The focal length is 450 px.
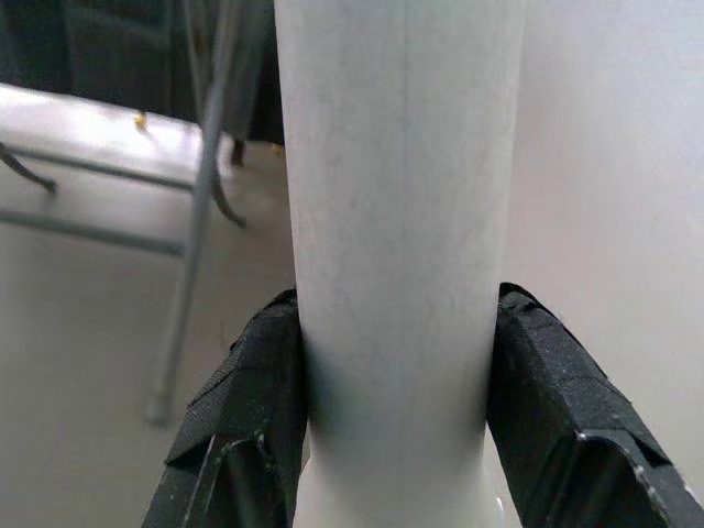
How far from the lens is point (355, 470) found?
81 millimetres

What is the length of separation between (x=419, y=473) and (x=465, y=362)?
0.02 m

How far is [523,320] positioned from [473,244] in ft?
0.07

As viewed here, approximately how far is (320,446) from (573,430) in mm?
45

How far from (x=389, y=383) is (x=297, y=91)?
1.80 inches

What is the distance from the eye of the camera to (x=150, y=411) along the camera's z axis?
53.8cm

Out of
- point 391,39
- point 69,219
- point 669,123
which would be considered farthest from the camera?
point 69,219

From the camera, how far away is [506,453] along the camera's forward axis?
0.07m

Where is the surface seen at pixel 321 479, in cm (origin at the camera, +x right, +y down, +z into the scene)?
(-0.6, 4.2, 8.6)

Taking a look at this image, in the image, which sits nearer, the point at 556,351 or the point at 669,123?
the point at 556,351

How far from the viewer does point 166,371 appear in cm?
58.8

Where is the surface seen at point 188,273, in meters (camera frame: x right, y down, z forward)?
(-0.255, 0.016, 0.686)

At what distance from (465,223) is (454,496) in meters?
0.05

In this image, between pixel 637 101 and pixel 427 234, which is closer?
pixel 427 234

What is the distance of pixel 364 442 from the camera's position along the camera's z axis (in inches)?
3.04

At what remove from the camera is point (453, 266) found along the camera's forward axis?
2.54 inches

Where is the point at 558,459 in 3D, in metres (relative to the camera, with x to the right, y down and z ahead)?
(0.027, 0.026, 0.060)

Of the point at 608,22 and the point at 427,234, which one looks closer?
the point at 427,234

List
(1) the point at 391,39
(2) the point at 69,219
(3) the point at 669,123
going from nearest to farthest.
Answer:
(1) the point at 391,39 → (3) the point at 669,123 → (2) the point at 69,219

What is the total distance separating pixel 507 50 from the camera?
5.9 centimetres

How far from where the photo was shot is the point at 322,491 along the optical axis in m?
0.09

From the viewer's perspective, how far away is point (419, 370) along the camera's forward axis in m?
0.07
